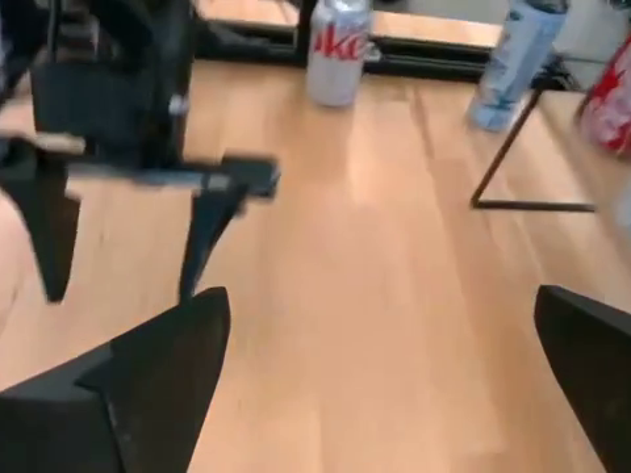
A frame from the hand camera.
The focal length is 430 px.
how far is the surface at (142, 300) from the surface at (162, 130) in real life
A) 17 centimeters B) 8 centimeters C) 4 centimeters

A

What distance separates the tall slim can near (509, 59) from the Diet Coke can near (337, 53)?
A) 20 centimeters B) 10 centimeters C) 14 centimeters

A

So how far away from us is the Diet Coke can near (337, 53) in this picture?
A) 15 centimeters B) 47 centimeters C) 8 centimeters D) 26 centimeters

B

Give me the depth of the tall slim can near (509, 59).
A) 133 centimeters B) 79 centimeters C) 47 centimeters

C

Need the closer of the surface at (364, 308) and the surface at (167, 164) to the camera.
A) the surface at (167, 164) B) the surface at (364, 308)

A

